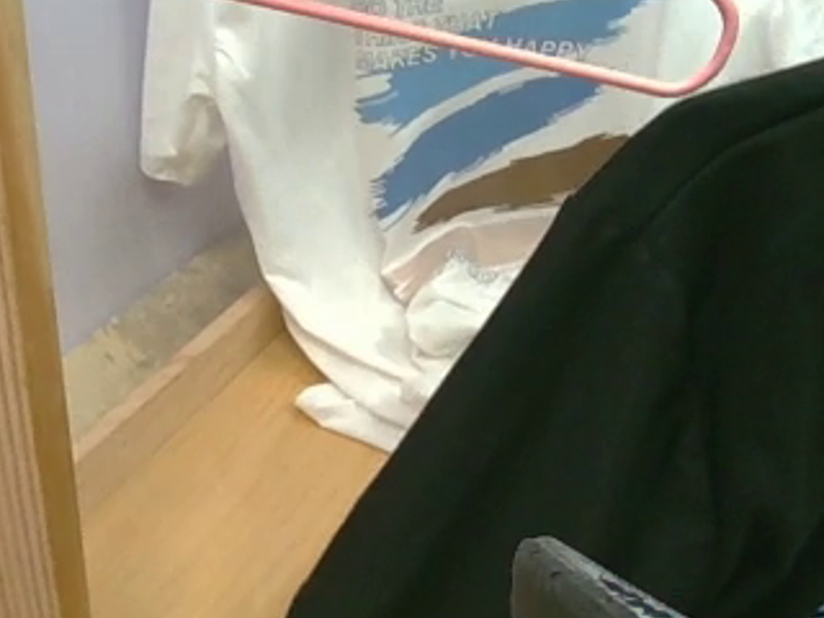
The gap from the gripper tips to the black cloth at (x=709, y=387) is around 263mm.
